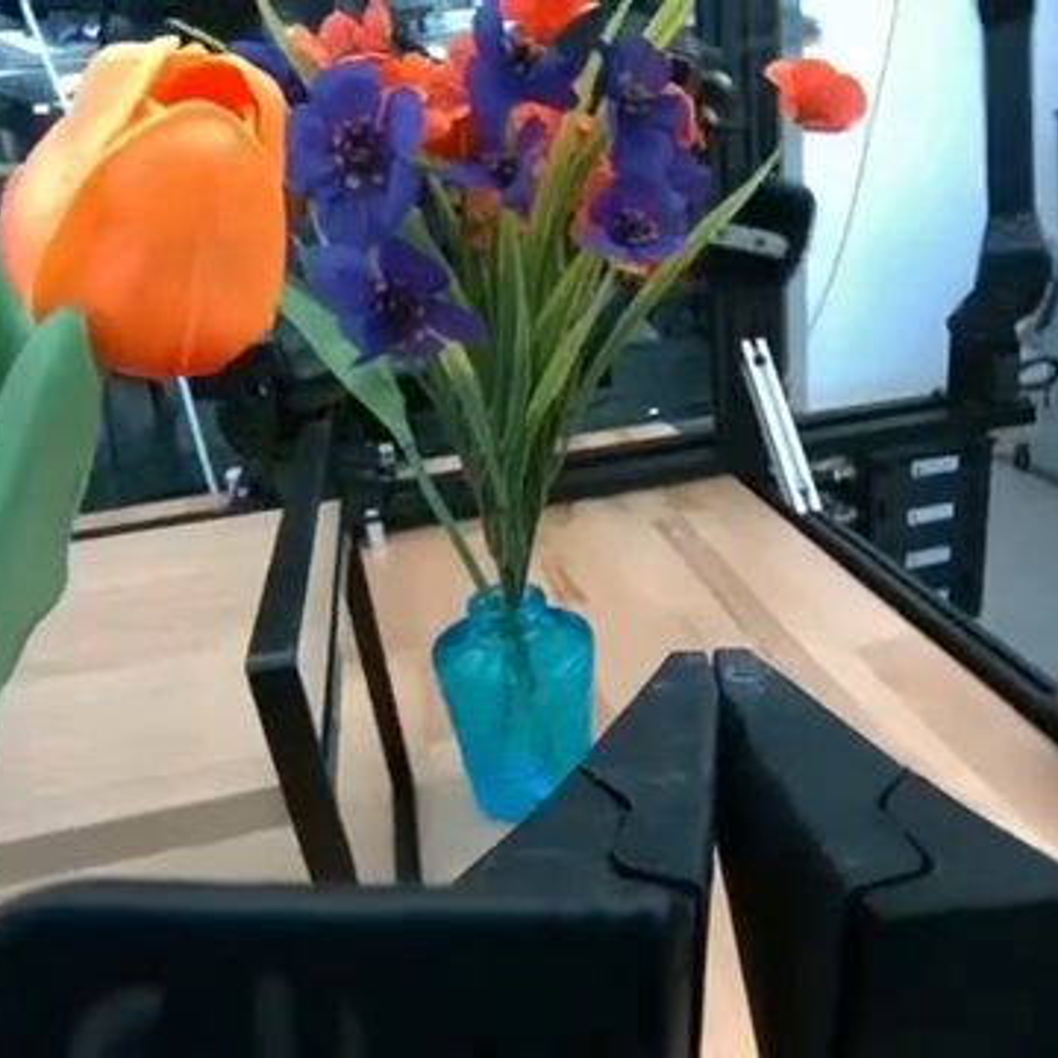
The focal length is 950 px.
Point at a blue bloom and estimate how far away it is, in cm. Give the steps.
Location: (377, 289)
Endpoints: (343, 331), (442, 268)
Size in pixels = sqrt((442 - 343)^2 + (331 - 268)^2) = 117 px
Physical size: about 2.5 cm
Depth = focal length * physical size / size in pixels = 950 * 2.5 / 117 = 20.3 cm
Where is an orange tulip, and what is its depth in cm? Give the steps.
Location: (142, 230)
Endpoints: (1, 208), (283, 208)
Size in pixels = 283 - 1 = 282 px
Physical size: about 3.6 cm
Depth = focal length * physical size / size in pixels = 950 * 3.6 / 282 = 12.1 cm
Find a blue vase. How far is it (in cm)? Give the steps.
Location: (515, 659)
Endpoints: (450, 722), (590, 680)
Size in pixels = sqrt((590 - 450)^2 + (722 - 680)^2) = 146 px
Physical size: about 6.3 cm
Depth = focal length * physical size / size in pixels = 950 * 6.3 / 146 = 41.0 cm
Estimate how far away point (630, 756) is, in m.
0.078
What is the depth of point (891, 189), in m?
3.295
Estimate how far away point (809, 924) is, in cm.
7.0
